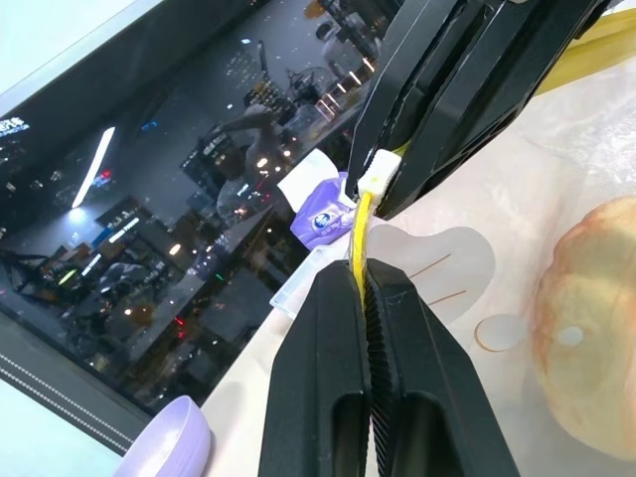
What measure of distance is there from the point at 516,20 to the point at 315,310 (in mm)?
72

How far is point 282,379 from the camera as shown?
63 millimetres

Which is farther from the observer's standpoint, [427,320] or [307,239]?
[307,239]

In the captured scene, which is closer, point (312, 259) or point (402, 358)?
point (402, 358)

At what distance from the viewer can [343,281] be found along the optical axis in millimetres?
81

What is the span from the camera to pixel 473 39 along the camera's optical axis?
0.275 ft

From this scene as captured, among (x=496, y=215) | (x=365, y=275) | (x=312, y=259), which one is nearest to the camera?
(x=365, y=275)

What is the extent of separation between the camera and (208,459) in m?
0.41

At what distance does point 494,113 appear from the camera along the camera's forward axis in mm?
81

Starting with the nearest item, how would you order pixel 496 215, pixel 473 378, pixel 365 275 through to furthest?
pixel 473 378, pixel 365 275, pixel 496 215

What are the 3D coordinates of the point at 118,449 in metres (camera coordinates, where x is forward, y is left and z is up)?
(0.661, 0.330, -0.344)

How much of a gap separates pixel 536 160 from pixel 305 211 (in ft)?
0.98

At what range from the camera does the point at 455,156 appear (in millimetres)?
86

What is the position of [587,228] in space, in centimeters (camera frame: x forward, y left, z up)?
(15.6, -11.0, 0.7)

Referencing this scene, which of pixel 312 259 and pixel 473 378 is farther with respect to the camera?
pixel 312 259

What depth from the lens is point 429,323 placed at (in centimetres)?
7.0

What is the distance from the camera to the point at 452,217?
0.39 m

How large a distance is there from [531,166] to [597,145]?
0.06 m

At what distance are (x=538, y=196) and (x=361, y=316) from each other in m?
0.29

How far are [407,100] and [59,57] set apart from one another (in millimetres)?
1002

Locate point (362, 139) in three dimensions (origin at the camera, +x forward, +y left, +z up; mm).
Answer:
(98, -12, 26)

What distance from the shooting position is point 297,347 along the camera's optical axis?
0.222ft

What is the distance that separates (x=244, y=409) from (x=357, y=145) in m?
0.40
